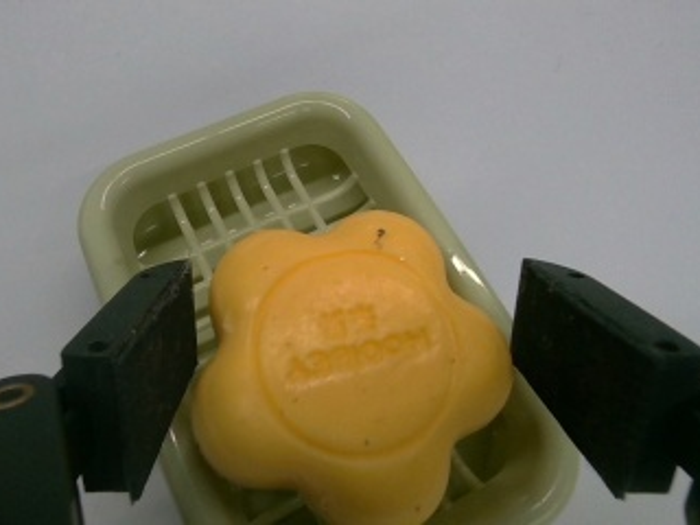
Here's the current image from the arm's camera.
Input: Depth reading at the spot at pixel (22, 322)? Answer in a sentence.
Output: It's roughly 13 cm from the lens.
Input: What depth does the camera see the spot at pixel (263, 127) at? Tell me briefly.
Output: Roughly 13 cm.
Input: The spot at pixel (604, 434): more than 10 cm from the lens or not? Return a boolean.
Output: false
